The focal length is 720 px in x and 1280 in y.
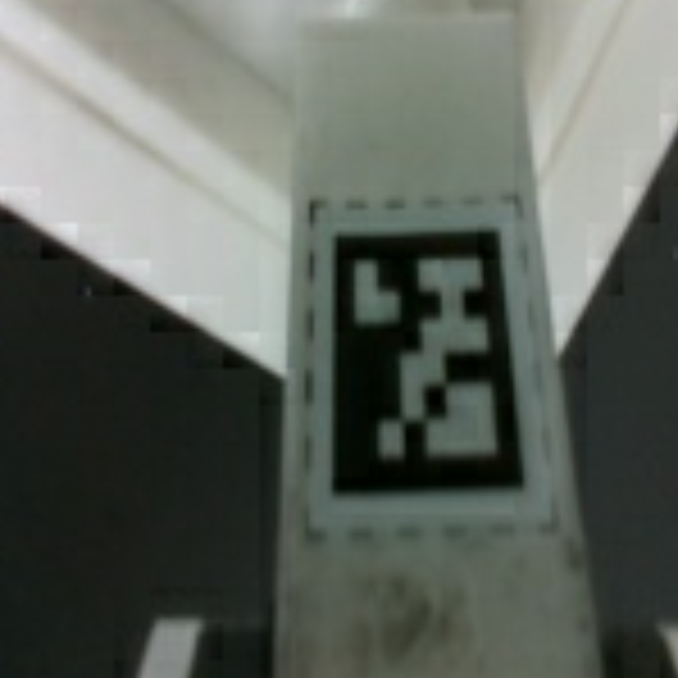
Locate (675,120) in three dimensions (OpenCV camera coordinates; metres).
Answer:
(0.072, -0.026, 0.149)

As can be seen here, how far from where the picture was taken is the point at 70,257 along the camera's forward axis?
0.651 feet

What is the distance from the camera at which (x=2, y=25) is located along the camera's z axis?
0.480ft

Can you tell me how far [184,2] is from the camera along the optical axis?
0.555 ft

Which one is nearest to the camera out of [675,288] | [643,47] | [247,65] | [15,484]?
[643,47]

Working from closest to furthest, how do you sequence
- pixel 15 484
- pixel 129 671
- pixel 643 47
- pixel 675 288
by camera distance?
1. pixel 643 47
2. pixel 675 288
3. pixel 15 484
4. pixel 129 671

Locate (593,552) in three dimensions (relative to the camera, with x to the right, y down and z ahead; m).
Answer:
(0.087, 0.041, 0.243)

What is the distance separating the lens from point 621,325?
207 millimetres

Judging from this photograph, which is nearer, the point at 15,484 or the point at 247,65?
the point at 247,65

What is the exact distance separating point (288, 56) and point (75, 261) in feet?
0.228

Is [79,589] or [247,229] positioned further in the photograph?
[79,589]

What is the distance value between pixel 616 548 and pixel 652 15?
0.129m

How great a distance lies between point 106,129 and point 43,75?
1.3 centimetres

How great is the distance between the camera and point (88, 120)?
15.4cm

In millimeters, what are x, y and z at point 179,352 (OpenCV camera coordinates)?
(-46, 2, 210)

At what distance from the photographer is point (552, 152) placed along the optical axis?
0.511 ft

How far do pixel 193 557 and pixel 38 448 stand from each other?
51 mm

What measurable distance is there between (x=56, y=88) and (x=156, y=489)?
0.316 feet

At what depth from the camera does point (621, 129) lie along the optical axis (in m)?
0.152

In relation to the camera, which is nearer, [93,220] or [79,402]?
[93,220]

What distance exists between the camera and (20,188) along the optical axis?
0.522ft

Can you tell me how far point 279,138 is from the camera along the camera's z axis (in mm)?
169

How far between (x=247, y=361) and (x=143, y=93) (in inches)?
2.73
